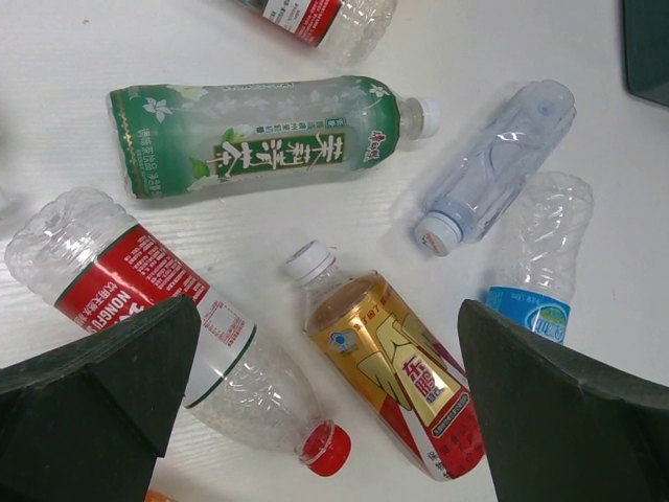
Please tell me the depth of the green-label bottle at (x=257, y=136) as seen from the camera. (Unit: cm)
From where the picture was taken, the green-label bottle at (x=257, y=136) is about 26.5cm away.
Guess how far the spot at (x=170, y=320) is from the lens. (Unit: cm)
Relative to the camera, the spot at (x=170, y=320) sits at a depth of 12.6cm.
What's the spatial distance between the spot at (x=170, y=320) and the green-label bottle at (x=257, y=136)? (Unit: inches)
The real-world distance between the spot at (x=170, y=320) and the green-label bottle at (x=257, y=136) is approximately 6.4in.
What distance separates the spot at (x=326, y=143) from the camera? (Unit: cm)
Seen from the camera, the spot at (x=326, y=143) lies at a depth of 28.7cm.
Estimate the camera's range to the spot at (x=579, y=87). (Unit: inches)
Measured from the camera, the spot at (x=579, y=87) is 17.9in away.
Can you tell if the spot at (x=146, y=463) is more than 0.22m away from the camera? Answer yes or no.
No.
